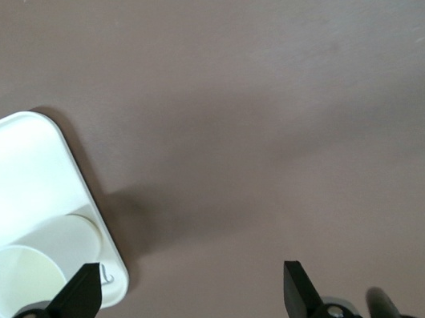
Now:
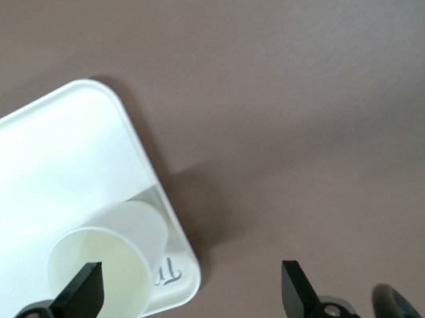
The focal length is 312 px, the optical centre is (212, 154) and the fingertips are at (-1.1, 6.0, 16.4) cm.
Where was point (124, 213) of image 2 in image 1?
[57, 229]
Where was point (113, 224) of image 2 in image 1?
[41, 243]
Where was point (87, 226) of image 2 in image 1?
[16, 244]
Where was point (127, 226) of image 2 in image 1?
[53, 243]
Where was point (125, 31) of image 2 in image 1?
[64, 70]
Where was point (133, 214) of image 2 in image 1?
[65, 230]
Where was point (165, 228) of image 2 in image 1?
[97, 240]
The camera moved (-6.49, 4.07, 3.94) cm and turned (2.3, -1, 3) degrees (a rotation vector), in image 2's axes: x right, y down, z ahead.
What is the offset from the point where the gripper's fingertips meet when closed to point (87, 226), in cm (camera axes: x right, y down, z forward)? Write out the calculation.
Same point in image 1: (16, 244)
Lens distortion: small
Without the rotation = (16, 244) rotated by (-2.3, 1, -3) degrees = (26, 267)
Disparity in x = 26 - 87 = -61 px
Pixels from centre = 26 - 212 = -186 px
Depth = (focal length * move right - pixels from centre * move ahead) / disparity = (312 * (-6.49) - (-186) * 3.94) / (-61) = (-2024.88 - (-732.84)) / (-61) = -1292.04 / (-61) = 21.2 cm
Right of the camera ~ -8.6 cm
Down from the camera ~ 4.9 cm
Offset = (right, down, depth) - fingertips = (-8.6, 4.9, 21.2) - (-1.1, 6.0, 16.4) = (-7.5, -1.1, 4.8) cm
If I closed now, would that point be between the fingertips? no
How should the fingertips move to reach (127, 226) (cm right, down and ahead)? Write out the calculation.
Same point in image 1: (53, 243)
Lens distortion: small
Without the rotation = (53, 243) rotated by (-2.3, 1, -3) degrees = (63, 264)
Disparity in x = 63 - 127 = -64 px
Pixels from centre = 63 - 212 = -149 px
Depth = (focal length * move right - pixels from centre * move ahead) / disparity = (312 * (-6.49) - (-149) * 3.94) / (-64) = (-2024.88 - (-587.06)) / (-64) = -1437.82 / (-64) = 22.5 cm
Right of the camera = (x - centre x) * depth / focal length = (127 - 212) * 22.5 / 312 = -6.1 cm
Down from the camera = (y - centre y) * depth / focal length = (226 - 154) * 22.5 / 312 = 5.2 cm
Offset = (right, down, depth) - fingertips = (-6.1, 5.2, 22.5) - (-1.1, 6.0, 16.4) = (-5.0, -0.8, 6.1) cm
If I closed now, would that point be between the fingertips? no
